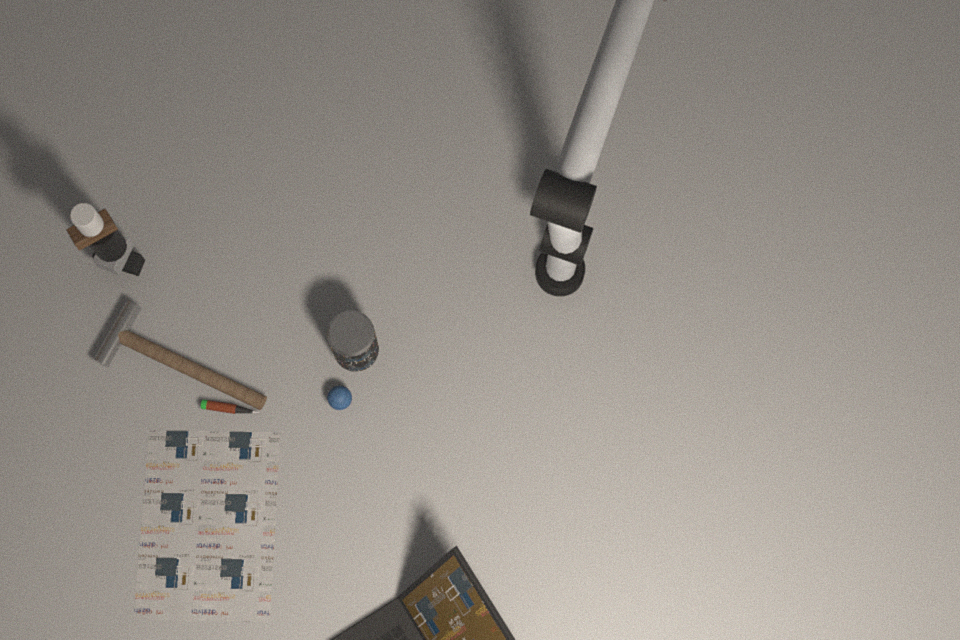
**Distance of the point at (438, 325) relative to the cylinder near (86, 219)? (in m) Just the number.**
0.58

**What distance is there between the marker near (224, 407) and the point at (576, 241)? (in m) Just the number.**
0.64

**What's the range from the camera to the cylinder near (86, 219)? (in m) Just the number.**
2.04

